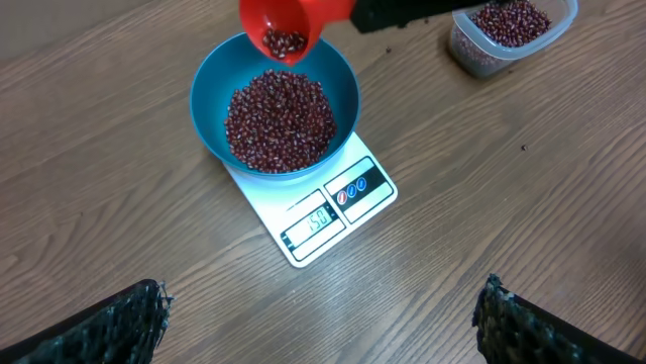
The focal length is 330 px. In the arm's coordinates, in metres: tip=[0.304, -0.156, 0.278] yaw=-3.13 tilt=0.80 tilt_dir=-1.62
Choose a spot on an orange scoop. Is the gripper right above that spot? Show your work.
Orange scoop: pixel (318, 15)
Where the gripper would land: (305, 299)
Gap right in the picture: about 0.000 m
Gap up in the picture: about 0.177 m
Picture right, in the arm's axes = (cos(yaw), sin(yaw)) = (cos(-3.13), sin(-3.13)) = (-1.000, -0.012)
Picture up, in the arm's axes = (-sin(yaw), cos(yaw)) = (0.012, -1.000)
Move = gap right * picture right + gap up * picture up = 0.000 * (-1.000, -0.012) + 0.177 * (0.012, -1.000) = (0.002, -0.177) m
New position = tip + move = (0.304, -0.156) + (0.002, -0.177) = (0.306, -0.333) m
Length of the move = sqrt(0.002^2 + (-0.177)^2) = 0.177 m
Lined up (within 0.02 m)? 0.177 >= 0.02, so no
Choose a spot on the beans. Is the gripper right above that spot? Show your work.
Beans: pixel (280, 120)
Where the gripper would land: (305, 299)
Gap right in the picture: about -0.035 m
Gap up in the picture: about 0.187 m
Picture right, in the arm's axes = (cos(yaw), sin(yaw)) = (cos(-3.13), sin(-3.13)) = (-1.000, -0.012)
Picture up, in the arm's axes = (-sin(yaw), cos(yaw)) = (0.012, -1.000)
Move = gap right * picture right + gap up * picture up = -0.035 * (-1.000, -0.012) + 0.187 * (0.012, -1.000) = (0.037, -0.187) m
New position = tip + move = (0.304, -0.156) + (0.037, -0.187) = (0.341, -0.343) m
Length of the move = sqrt(0.037^2 + (-0.187)^2) = 0.191 m
Lined up (within 0.02 m)? 0.191 >= 0.02, so no
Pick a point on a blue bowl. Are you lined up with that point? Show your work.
Blue bowl: pixel (207, 111)
Where the gripper would land: (305, 299)
Gap right in the picture: about -0.109 m
Gap up in the picture: about 0.183 m
Picture right, in the arm's axes = (cos(yaw), sin(yaw)) = (cos(-3.13), sin(-3.13)) = (-1.000, -0.012)
Picture up, in the arm's axes = (-sin(yaw), cos(yaw)) = (0.012, -1.000)
Move = gap right * picture right + gap up * picture up = -0.109 * (-1.000, -0.012) + 0.183 * (0.012, -1.000) = (0.111, -0.182) m
New position = tip + move = (0.304, -0.156) + (0.111, -0.182) = (0.415, -0.338) m
Length of the move = sqrt(0.111^2 + (-0.182)^2) = 0.213 m
Lined up (within 0.02 m)? 0.213 >= 0.02, so no
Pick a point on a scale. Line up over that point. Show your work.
Scale: pixel (264, 206)
Where the gripper would land: (305, 299)
Gap right in the picture: about -0.049 m
Gap up in the picture: about 0.098 m
Picture right, in the arm's axes = (cos(yaw), sin(yaw)) = (cos(-3.13), sin(-3.13)) = (-1.000, -0.012)
Picture up, in the arm's axes = (-sin(yaw), cos(yaw)) = (0.012, -1.000)
Move = gap right * picture right + gap up * picture up = -0.049 * (-1.000, -0.012) + 0.098 * (0.012, -1.000) = (0.050, -0.097) m
New position = tip + move = (0.304, -0.156) + (0.050, -0.097) = (0.354, -0.253) m
Length of the move = sqrt(0.050^2 + (-0.097)^2) = 0.109 m
Lined up before moving (within 0.02 m)? 0.109 >= 0.02, so no
